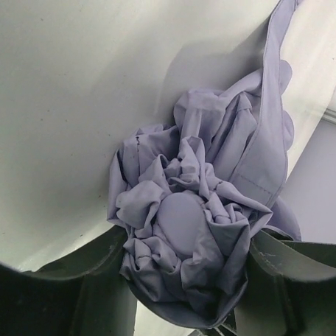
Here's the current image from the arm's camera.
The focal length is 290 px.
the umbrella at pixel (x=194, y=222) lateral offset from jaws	right: 0.4 cm
